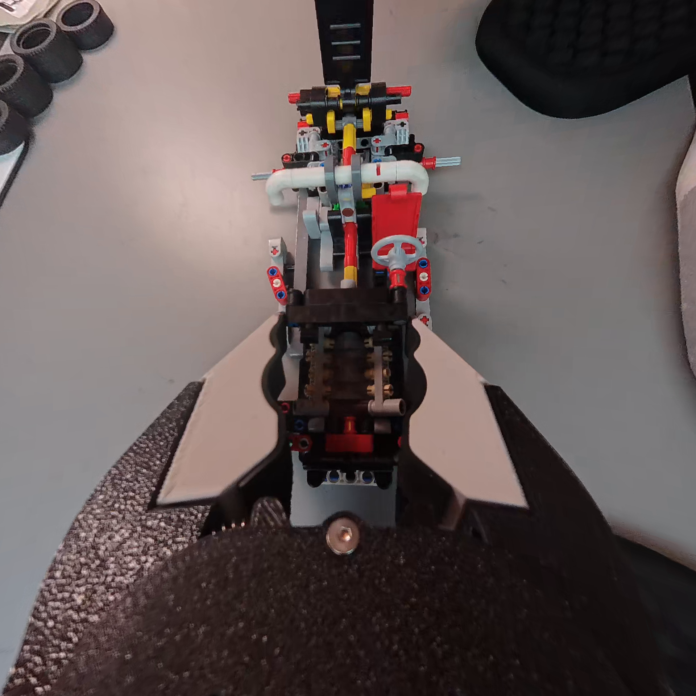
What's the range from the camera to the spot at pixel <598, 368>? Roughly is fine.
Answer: About 16 centimetres
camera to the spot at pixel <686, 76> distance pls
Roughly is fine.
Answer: About 20 centimetres
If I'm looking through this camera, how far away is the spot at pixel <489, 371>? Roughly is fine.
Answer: About 17 centimetres
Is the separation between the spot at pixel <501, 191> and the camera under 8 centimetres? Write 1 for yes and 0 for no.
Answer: 0
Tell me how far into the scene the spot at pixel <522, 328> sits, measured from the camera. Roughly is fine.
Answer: About 17 centimetres
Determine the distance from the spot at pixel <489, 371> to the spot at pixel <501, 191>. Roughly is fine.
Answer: About 12 centimetres
